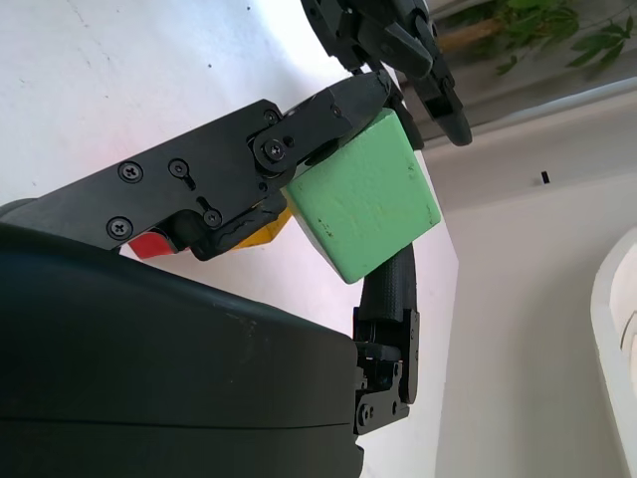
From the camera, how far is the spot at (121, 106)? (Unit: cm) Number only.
23.0
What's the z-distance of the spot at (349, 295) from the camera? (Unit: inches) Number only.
17.1
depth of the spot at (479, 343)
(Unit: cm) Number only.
76.0
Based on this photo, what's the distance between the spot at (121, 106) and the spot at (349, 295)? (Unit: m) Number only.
0.287
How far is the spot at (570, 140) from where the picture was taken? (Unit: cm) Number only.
116.9
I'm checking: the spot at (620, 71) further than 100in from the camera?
Nope
